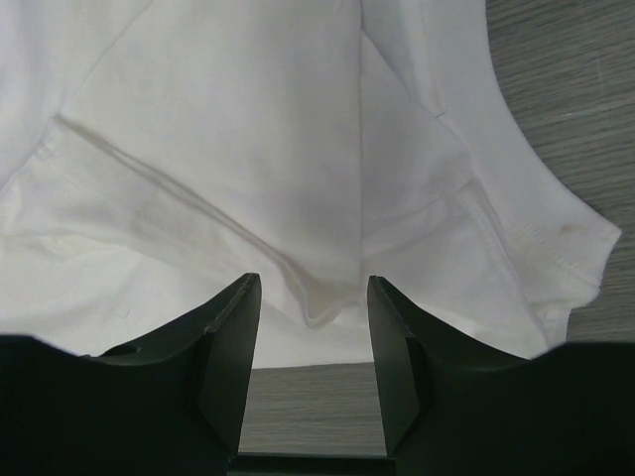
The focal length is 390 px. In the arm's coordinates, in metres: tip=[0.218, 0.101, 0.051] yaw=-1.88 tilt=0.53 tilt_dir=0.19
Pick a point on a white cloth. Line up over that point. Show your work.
White cloth: pixel (192, 144)
Where the gripper would land: (336, 242)
Gap right in the picture ≈ -0.069 m
Gap up in the picture ≈ 0.043 m
Picture right, in the arm's axes = (cos(yaw), sin(yaw)) = (cos(-1.88), sin(-1.88)) = (-0.304, -0.953)
Picture up, in the arm's axes = (-sin(yaw), cos(yaw)) = (0.953, -0.304)
Move = gap right · picture right + gap up · picture up = -0.069 · (-0.304, -0.953) + 0.043 · (0.953, -0.304) = (0.062, 0.053) m
Target = tip + move = (0.218, 0.101) + (0.062, 0.053) = (0.280, 0.154) m
Length of the move = √(0.062² + 0.053²) = 0.082 m
Lined up before moving (within 0.02 m)? 0.082 ≥ 0.02, so no
